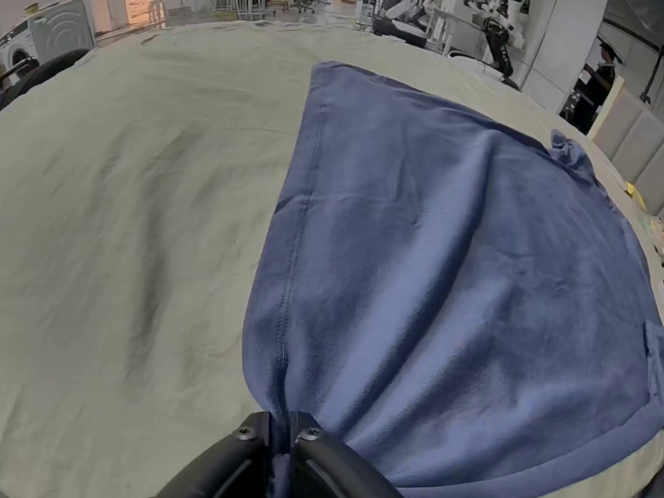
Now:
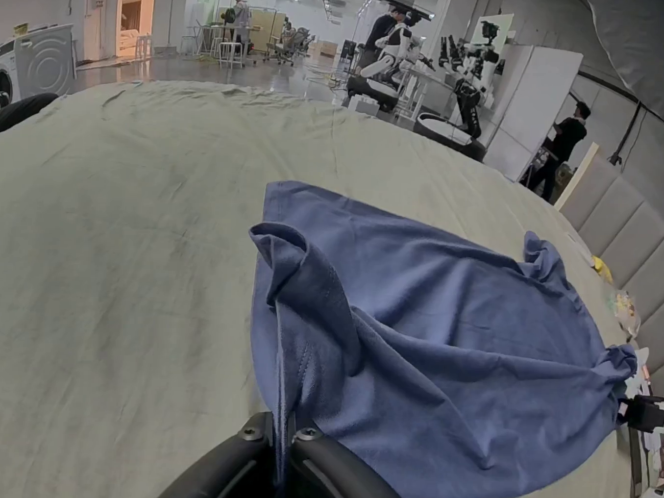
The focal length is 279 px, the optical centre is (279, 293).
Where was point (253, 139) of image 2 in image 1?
[291, 49]
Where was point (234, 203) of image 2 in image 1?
[285, 79]
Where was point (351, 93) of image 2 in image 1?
[378, 34]
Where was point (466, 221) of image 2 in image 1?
[494, 114]
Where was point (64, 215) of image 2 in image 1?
[132, 100]
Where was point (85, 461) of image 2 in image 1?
[161, 227]
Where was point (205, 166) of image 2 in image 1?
[254, 63]
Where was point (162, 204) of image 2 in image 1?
[222, 82]
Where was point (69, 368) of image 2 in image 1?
[150, 171]
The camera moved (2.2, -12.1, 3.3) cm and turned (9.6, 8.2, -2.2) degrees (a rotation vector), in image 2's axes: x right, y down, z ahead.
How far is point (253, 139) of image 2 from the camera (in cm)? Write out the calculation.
Match in image 1: (291, 49)
Lens distortion: too large to triangulate
Estimated depth ≈ 42.0 cm
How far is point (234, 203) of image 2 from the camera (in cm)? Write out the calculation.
Match in image 1: (285, 79)
Lens distortion: too large to triangulate
Estimated depth ≈ 29.5 cm
